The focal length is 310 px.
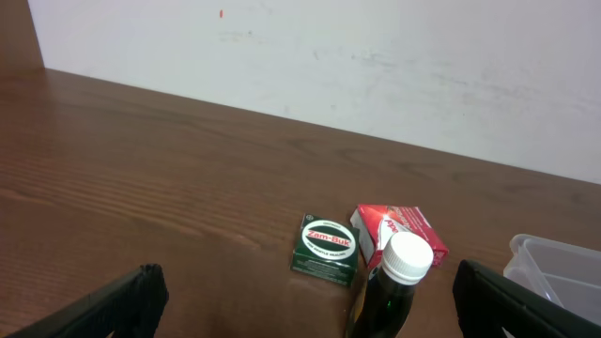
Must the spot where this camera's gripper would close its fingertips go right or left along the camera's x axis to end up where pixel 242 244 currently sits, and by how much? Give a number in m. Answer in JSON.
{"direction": "left", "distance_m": 0.061}

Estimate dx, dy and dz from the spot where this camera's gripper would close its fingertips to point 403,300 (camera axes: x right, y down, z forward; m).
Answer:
(0.067, 0.052, 0.104)

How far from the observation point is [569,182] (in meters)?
0.60

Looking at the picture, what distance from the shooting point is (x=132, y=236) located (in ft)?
0.98

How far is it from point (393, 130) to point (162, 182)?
0.43 m

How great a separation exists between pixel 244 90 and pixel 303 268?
397 millimetres

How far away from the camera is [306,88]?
1.875ft

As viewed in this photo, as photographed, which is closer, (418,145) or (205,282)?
(205,282)

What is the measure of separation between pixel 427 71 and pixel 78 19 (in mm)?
634

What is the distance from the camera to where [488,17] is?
483 millimetres

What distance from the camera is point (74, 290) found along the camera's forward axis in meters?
0.24

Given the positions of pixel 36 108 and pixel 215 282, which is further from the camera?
pixel 36 108

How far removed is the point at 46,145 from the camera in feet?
1.30

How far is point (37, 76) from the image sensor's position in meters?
0.57

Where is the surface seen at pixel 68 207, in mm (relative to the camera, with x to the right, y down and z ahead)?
(-245, 39, 316)

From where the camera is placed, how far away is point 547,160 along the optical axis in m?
0.60

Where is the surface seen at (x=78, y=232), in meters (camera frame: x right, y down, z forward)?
(-0.217, 0.060, 0.292)

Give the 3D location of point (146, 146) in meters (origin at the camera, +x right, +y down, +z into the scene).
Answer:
(-0.225, -0.033, 0.437)

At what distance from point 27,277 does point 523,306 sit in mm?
331

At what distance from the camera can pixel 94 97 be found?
0.54 metres

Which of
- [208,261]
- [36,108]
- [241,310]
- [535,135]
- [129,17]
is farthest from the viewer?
[535,135]

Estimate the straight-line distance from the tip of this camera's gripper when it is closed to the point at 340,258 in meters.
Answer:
0.21

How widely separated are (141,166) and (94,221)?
10.7 cm

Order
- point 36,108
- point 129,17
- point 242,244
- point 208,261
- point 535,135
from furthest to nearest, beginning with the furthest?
1. point 535,135
2. point 129,17
3. point 36,108
4. point 242,244
5. point 208,261

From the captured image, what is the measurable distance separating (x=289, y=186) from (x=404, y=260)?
24.9cm

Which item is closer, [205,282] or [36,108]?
[205,282]

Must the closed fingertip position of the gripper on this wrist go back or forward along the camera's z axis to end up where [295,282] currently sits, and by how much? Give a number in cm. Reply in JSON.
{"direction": "forward", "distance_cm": 19.4}
